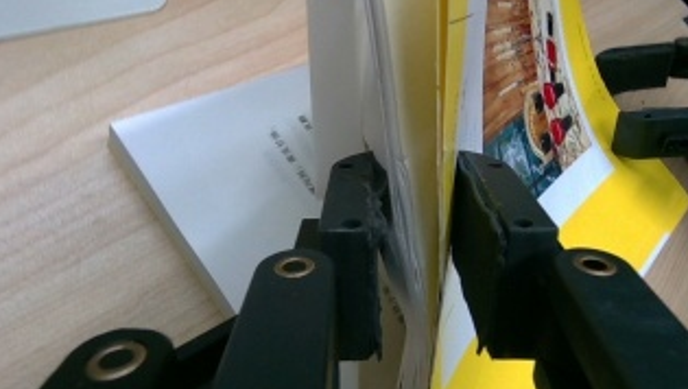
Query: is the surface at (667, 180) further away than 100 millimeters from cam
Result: Yes
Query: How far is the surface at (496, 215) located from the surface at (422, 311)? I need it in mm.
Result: 26 millimeters
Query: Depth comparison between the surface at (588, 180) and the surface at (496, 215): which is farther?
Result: The surface at (588, 180)
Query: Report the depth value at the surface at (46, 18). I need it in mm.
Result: 160 millimeters
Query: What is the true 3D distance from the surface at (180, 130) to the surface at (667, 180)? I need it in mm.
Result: 242 millimeters
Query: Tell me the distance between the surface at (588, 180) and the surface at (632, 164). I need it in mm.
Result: 44 millimeters
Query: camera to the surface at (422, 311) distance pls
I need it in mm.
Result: 95 millimeters
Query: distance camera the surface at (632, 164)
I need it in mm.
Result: 230 millimeters
